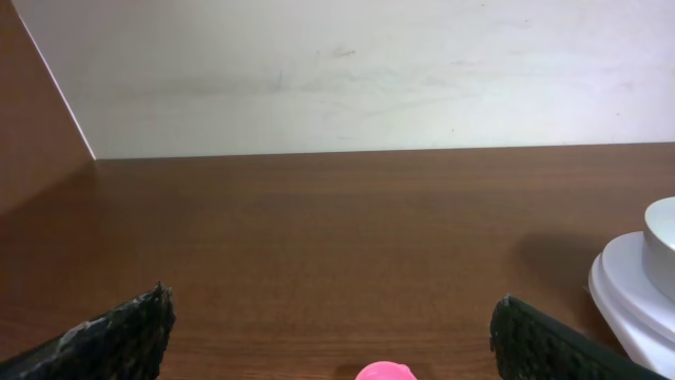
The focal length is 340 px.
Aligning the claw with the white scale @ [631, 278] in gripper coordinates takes 237 mm right and 111 mm down.
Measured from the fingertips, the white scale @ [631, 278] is 298 mm away.
